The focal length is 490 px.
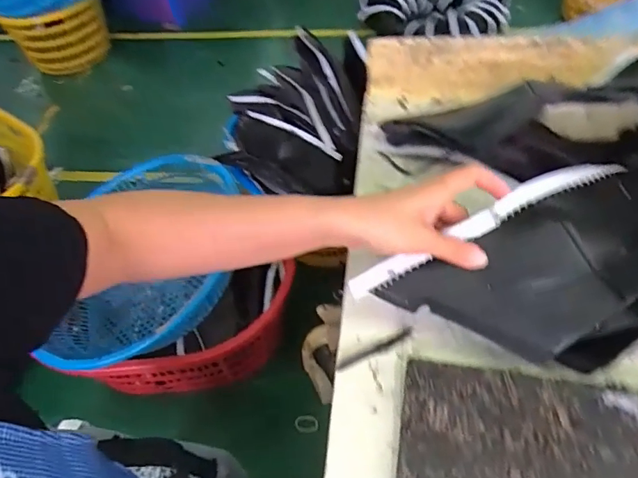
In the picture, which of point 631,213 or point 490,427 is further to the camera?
point 631,213

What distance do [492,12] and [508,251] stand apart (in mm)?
2001

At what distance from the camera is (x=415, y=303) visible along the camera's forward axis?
0.414 metres

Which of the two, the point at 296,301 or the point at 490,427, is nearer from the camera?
the point at 490,427

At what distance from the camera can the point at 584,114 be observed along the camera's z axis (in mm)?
568

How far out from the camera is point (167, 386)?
44.38 inches

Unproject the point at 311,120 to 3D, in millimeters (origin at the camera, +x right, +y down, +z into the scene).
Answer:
(-19, -295, 1214)

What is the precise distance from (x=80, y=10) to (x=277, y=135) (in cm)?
125.5

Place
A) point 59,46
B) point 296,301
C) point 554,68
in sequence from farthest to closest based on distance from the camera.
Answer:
point 59,46, point 296,301, point 554,68

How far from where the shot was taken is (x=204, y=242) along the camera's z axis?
40.4cm

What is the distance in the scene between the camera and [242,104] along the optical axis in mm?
1288

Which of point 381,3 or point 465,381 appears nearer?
point 465,381

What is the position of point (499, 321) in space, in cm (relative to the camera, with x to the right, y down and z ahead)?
(14.8, 6.8, 40.0)

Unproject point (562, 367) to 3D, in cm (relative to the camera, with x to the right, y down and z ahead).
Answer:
(19.9, 10.5, 39.8)

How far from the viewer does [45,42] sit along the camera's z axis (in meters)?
2.026

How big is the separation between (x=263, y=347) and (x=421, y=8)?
1.761 metres

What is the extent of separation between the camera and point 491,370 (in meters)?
0.403

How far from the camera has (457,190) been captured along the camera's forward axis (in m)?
0.417

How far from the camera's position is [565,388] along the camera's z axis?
0.386 m

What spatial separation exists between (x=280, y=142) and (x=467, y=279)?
2.837ft

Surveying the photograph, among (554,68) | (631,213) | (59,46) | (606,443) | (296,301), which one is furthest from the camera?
(59,46)

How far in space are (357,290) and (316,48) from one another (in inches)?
36.71

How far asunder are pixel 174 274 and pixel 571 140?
0.495 m
